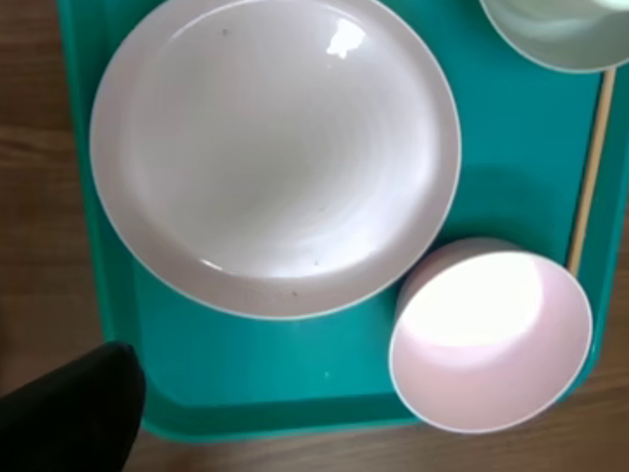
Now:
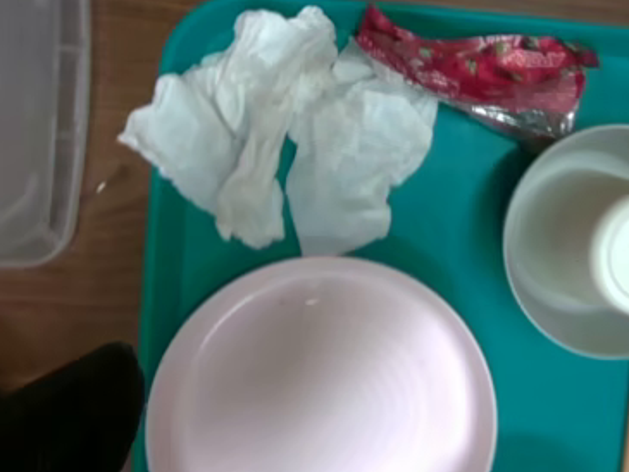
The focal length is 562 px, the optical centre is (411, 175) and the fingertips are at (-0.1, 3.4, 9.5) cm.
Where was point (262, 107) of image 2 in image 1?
out of view
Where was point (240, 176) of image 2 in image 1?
out of view
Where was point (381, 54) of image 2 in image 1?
out of view
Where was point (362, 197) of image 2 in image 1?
out of view
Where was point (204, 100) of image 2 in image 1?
out of view
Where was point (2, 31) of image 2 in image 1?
out of view
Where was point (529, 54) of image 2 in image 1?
out of view
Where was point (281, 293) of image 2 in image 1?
[224, 21]
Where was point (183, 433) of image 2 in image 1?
[131, 166]
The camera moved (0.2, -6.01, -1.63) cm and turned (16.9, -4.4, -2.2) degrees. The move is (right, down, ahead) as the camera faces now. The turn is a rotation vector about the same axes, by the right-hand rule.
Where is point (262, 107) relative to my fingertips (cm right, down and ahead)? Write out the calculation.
In image 1: out of view, so can't triangulate
Depth by eye ≈ 28.4 cm
Right of the camera = (x - centre x) × depth / focal length = (262 - 411) × 28.4 / 562 = -7.5 cm
Down from the camera = (y - centre y) × depth / focal length = (107 - 175) × 28.4 / 562 = -3.4 cm
From the fingertips = (right, down, depth) - fingertips = (-7.5, -3.4, 28.4) - (-0.1, 3.4, 9.5) = (-7.4, -6.8, 18.9) cm
Would the fingertips close on that exact spot? no
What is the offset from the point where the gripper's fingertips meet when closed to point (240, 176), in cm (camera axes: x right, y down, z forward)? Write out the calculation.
In image 1: out of view, so can't triangulate
Depth by eye ≈ 28.8 cm
Right of the camera = (x - centre x) × depth / focal length = (240 - 411) × 28.8 / 562 = -8.8 cm
Down from the camera = (y - centre y) × depth / focal length = (176 - 175) × 28.8 / 562 = 0.1 cm
From the fingertips = (right, down, depth) - fingertips = (-8.8, 0.1, 28.8) - (-0.1, 3.4, 9.5) = (-8.7, -3.3, 19.3) cm
Would the fingertips close on that exact spot? no
